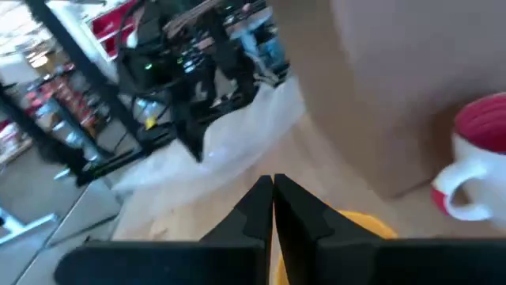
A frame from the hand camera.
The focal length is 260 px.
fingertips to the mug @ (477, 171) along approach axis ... 77 mm
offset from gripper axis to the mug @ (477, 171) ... right: 159 mm and down: 31 mm
